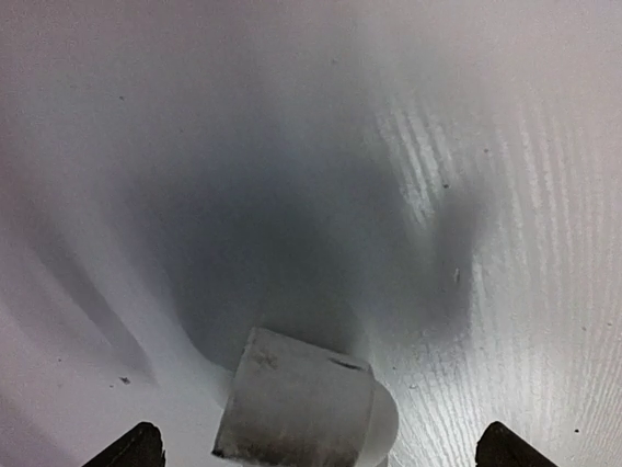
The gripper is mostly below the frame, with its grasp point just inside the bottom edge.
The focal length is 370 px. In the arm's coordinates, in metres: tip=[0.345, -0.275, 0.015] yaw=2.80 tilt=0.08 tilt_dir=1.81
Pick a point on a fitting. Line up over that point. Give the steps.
Fitting: at (306, 433)
Spot straight below the gripper: (324, 445)
Offset right in the image ~ -0.004 m
Offset up in the image ~ 0.024 m
Image right, in the arm's axes = (cos(yaw), sin(yaw)) = (cos(2.80), sin(2.80)) = (-0.942, 0.335)
Image up, in the arm's axes = (-sin(yaw), cos(yaw)) = (-0.335, -0.942)
Move = offset right * image right + offset up * image up = -0.004 * (-0.942, 0.335) + 0.024 * (-0.335, -0.942) = (-0.004, -0.024) m
Target = tip + move = (0.345, -0.275) + (-0.004, -0.024) = (0.341, -0.299) m
Distance to move = sqrt((-0.004)**2 + (-0.024)**2) = 0.024 m
Lined up before the move (within 0.02 m)? 0.024 >= 0.02, so no
